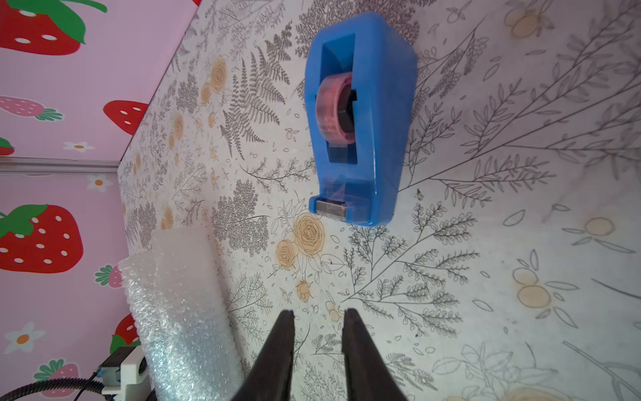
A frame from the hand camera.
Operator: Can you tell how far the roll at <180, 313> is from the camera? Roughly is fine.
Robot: 28 centimeters
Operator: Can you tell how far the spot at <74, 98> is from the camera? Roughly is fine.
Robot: 47 centimeters
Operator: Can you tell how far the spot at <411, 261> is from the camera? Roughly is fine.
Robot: 16 centimeters
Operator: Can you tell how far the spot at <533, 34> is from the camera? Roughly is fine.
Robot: 11 centimeters
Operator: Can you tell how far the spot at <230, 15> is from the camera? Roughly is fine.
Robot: 28 centimeters
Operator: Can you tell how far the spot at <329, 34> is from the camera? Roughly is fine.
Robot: 13 centimeters
